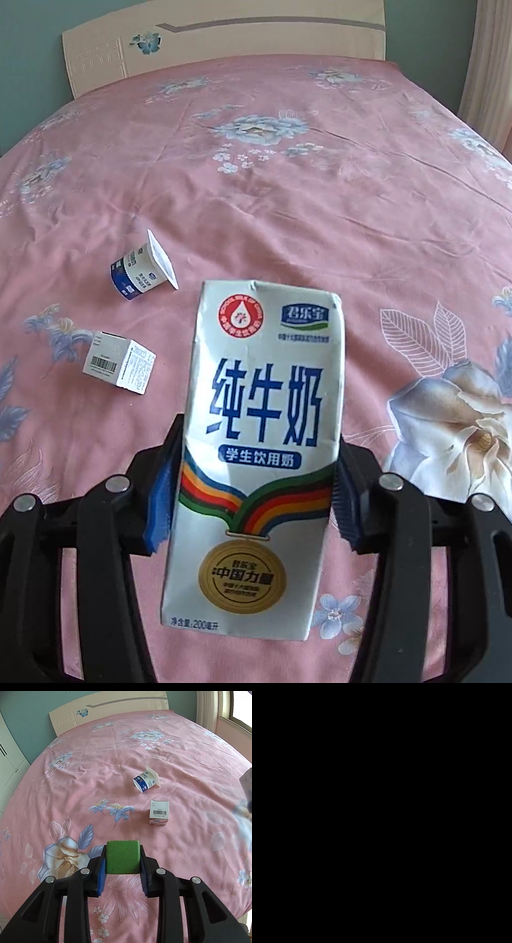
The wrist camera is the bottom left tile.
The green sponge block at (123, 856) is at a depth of 9.3 centimeters.
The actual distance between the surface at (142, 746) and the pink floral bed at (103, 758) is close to 20.5 centimeters.
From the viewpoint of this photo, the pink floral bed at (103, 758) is 51.1 centimeters away.
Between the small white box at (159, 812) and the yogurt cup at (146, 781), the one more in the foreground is the small white box.
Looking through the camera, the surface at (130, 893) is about 21.0 centimeters away.
